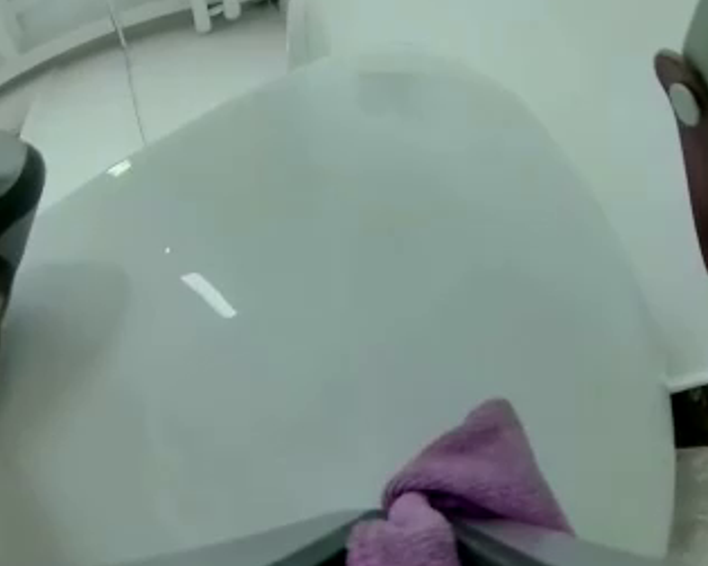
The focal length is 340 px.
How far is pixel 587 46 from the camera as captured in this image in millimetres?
370

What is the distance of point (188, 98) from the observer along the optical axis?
59.93 inches

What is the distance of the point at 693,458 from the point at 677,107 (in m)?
0.480

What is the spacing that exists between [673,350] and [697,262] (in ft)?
0.426

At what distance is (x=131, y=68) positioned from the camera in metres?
1.672

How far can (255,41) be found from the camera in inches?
70.73

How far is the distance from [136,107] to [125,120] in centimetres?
10.1

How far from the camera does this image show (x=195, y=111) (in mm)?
1474

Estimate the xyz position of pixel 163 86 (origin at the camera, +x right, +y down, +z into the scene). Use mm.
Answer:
(-974, -1007, 1574)

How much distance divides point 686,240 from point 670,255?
31mm

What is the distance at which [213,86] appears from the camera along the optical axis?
5.133ft

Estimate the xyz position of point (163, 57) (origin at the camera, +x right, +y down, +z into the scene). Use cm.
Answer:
(-109.7, -129.6, 171.9)

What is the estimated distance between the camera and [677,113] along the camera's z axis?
0.327 ft

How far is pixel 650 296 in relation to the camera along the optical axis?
14.45 inches

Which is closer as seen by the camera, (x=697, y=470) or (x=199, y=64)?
(x=697, y=470)
